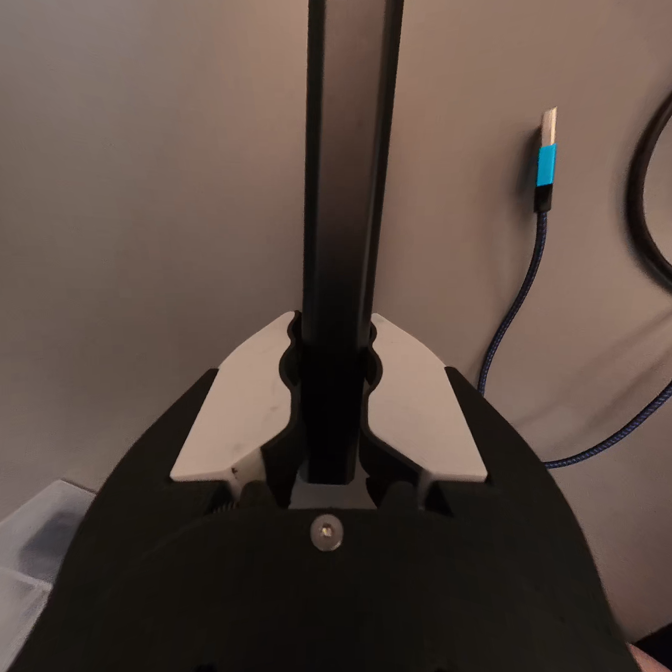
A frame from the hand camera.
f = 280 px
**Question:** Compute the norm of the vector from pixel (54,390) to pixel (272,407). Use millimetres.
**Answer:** My estimate is 166 millimetres.

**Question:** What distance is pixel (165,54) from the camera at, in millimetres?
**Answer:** Roughly 111 millimetres.

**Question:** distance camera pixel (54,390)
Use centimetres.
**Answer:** Around 16.2 centimetres.

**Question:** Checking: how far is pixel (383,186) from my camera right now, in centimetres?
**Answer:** The depth is 8.3 centimetres.

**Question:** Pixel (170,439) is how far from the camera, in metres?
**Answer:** Somewhere near 0.070 metres.

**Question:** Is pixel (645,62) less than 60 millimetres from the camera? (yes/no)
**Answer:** no

